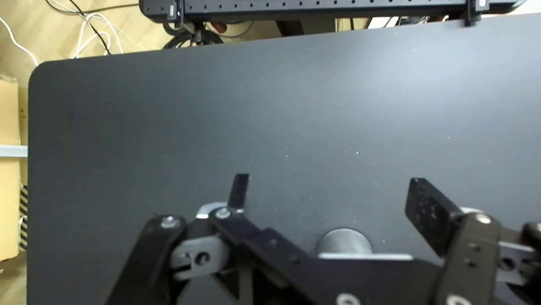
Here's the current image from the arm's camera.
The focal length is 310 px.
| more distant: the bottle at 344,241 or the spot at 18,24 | the spot at 18,24 |
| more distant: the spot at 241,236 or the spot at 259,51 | the spot at 259,51 |
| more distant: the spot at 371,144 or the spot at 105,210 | the spot at 105,210 |
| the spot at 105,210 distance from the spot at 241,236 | 63.1 cm |
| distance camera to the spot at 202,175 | 58.9 cm |
